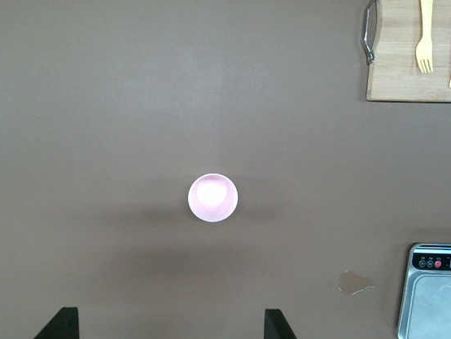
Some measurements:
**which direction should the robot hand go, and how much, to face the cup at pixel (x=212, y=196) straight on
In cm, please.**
4.5 cm to the right, 2.7 cm up

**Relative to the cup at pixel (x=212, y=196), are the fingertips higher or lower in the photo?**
lower

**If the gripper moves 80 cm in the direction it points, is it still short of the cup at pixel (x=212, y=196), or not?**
no

